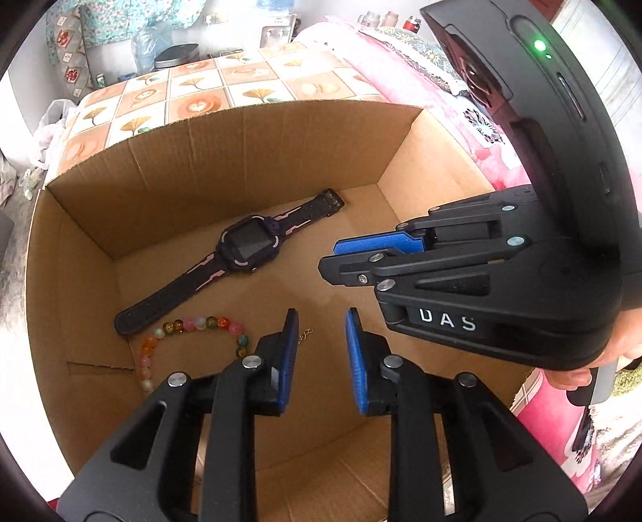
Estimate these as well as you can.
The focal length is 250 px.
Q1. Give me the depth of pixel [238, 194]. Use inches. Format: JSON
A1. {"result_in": 7.6}

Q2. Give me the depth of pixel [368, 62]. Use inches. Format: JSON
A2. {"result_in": 15.2}

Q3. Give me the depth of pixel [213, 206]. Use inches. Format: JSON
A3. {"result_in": 7.4}

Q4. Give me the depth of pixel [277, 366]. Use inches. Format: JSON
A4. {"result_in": 3.1}

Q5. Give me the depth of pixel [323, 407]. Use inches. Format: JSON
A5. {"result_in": 6.6}

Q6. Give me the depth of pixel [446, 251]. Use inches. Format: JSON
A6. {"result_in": 3.3}

